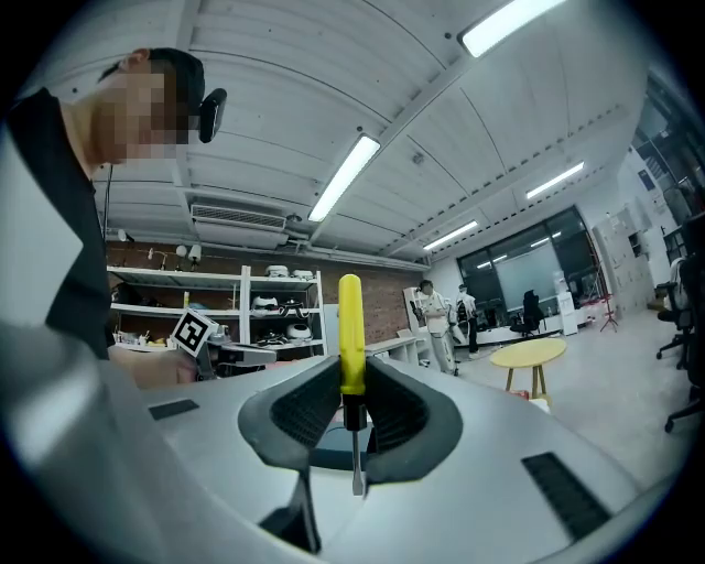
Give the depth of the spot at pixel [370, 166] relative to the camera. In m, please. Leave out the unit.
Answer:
1.56
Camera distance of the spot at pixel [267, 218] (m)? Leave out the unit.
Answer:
2.14
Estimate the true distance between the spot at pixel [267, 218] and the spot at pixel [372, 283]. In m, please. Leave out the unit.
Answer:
2.66
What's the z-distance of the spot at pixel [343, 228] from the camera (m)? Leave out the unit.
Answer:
3.10
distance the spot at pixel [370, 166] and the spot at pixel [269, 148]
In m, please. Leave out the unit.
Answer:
1.09
